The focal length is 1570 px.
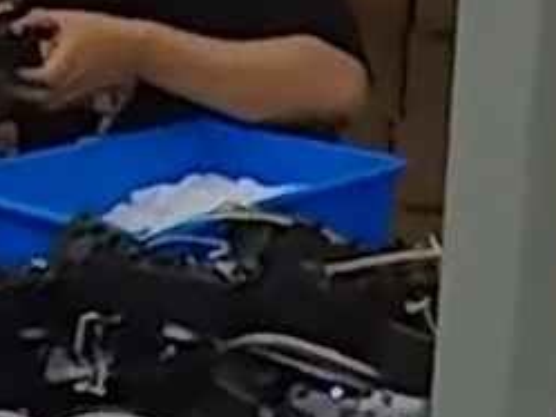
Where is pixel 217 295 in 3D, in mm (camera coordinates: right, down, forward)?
(-37, 54, 993)

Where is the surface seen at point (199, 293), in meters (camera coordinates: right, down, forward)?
(-0.048, 0.053, 0.995)

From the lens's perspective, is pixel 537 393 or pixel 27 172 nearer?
pixel 537 393

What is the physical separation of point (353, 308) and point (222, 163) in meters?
0.674

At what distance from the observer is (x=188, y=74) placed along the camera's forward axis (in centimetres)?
174.9

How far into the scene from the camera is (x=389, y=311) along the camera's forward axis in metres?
0.980

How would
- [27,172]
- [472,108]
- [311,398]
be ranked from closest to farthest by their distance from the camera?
[472,108]
[311,398]
[27,172]

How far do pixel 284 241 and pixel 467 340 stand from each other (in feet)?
1.074

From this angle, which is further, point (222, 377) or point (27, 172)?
point (27, 172)

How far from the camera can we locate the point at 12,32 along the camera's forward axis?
161.2 cm

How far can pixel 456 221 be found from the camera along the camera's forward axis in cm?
70.7

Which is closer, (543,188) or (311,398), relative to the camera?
(543,188)

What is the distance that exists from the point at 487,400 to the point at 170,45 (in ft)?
3.514

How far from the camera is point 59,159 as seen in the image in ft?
5.303

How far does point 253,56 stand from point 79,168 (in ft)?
0.834

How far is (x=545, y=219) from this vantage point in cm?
70.7

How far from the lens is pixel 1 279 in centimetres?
110.8

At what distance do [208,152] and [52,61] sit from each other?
192 millimetres

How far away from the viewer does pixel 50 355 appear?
102.5cm

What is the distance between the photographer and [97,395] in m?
1.005

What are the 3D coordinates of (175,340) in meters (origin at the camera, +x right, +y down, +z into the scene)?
(-0.063, 0.082, 0.990)

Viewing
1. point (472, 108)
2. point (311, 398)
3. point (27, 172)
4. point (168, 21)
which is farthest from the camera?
point (168, 21)

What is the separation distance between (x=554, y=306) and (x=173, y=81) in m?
1.071
